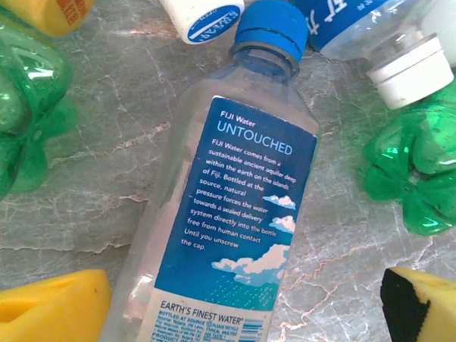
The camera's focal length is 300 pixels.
Between the yellow cap at pixel x=56, y=13 and the white cap at pixel x=420, y=72, which would max() with key set to pixel x return, the white cap at pixel x=420, y=72 or the yellow cap at pixel x=56, y=13?
Options: the white cap | the yellow cap
the white cap
Reading the image from its left edge, does the crushed green bottle at pixel x=38, y=114 come later than the white cap at pixel x=420, y=72?
Options: yes | no
no
With pixel rows counted downward from the top edge, which has the smaller row number, the crushed green bottle at pixel x=38, y=114 or the yellow cap at pixel x=56, y=13?
Options: the crushed green bottle | the yellow cap
the yellow cap
For a narrow frame that holds only half the photo, left or right, which half should go in so the yellow cap at pixel x=56, y=13 is included?
Options: right | left
left
